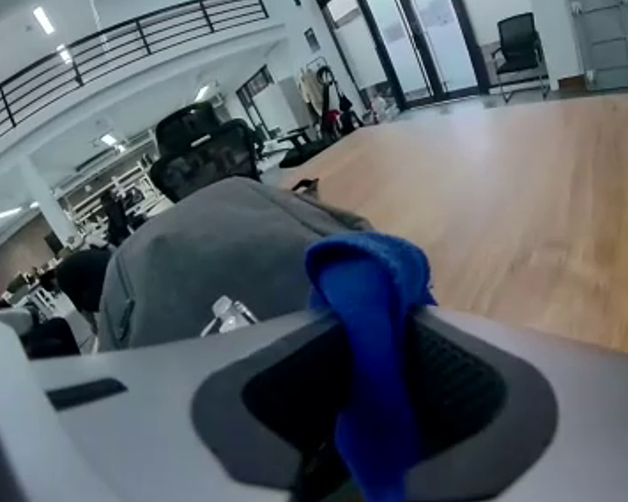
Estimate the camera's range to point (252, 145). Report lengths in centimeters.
Roughly 134.7 centimeters
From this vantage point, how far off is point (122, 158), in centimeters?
Roughly 457.2 centimeters
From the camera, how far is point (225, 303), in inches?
Roughly 8.8 inches
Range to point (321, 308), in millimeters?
Roughly 110 millimeters
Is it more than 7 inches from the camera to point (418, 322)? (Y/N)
N
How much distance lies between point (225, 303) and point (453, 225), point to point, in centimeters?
Roughly 25.3 centimeters
